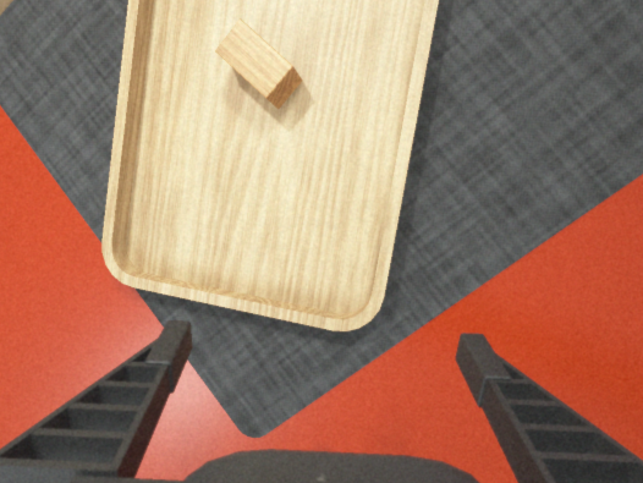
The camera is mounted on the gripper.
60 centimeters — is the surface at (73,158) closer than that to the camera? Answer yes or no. Yes
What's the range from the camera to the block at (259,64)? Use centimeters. 26.3 centimeters
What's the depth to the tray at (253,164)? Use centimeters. 29.9 centimeters
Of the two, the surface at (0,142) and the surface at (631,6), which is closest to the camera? The surface at (631,6)
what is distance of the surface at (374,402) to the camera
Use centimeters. 30.2 centimeters
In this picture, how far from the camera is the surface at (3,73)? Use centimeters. 32.7 centimeters
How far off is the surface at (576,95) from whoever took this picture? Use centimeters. 27.0 centimeters
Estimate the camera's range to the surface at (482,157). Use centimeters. 28.0 centimeters
